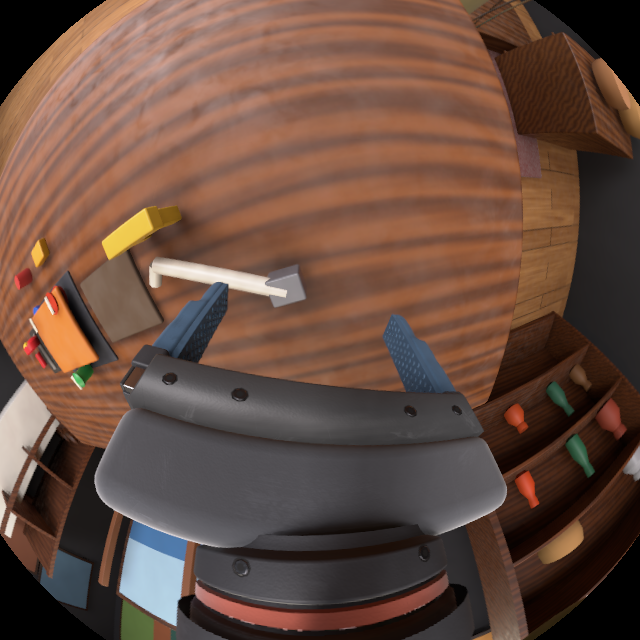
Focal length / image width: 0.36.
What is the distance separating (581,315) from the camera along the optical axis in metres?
1.047

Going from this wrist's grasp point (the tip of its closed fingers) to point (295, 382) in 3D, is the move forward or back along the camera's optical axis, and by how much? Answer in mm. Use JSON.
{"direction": "back", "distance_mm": 87}

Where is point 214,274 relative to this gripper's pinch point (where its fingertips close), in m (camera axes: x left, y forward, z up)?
(0.082, 0.025, 0.032)

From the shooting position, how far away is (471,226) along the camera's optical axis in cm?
19.6

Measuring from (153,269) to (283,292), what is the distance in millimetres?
124

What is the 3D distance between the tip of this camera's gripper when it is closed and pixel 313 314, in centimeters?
9.0

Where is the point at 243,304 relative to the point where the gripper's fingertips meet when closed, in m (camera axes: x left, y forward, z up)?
(0.073, 0.079, 0.010)

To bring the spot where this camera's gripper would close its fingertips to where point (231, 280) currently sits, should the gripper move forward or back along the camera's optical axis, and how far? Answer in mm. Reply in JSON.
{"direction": "forward", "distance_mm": 28}

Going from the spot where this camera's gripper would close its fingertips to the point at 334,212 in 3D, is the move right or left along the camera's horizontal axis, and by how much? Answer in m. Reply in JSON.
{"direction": "right", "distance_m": 0.019}

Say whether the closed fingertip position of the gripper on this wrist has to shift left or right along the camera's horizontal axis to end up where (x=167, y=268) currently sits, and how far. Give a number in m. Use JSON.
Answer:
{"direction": "left", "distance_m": 0.127}

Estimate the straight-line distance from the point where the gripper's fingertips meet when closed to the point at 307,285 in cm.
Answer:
7.8

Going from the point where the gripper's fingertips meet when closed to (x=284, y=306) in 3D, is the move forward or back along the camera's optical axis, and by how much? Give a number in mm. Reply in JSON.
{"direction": "forward", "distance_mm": 83}

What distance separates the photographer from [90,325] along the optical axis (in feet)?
0.733

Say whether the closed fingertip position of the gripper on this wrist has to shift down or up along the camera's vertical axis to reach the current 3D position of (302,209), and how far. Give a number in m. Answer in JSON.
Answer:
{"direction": "up", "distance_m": 0.091}

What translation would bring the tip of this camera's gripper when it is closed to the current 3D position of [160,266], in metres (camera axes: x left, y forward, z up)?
(0.135, 0.015, 0.042)

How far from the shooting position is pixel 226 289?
0.442 ft

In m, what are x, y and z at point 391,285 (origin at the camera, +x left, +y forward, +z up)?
(-0.073, 0.229, 0.035)

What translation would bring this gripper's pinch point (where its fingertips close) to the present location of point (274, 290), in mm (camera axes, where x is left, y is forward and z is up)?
(31, 35, 19)
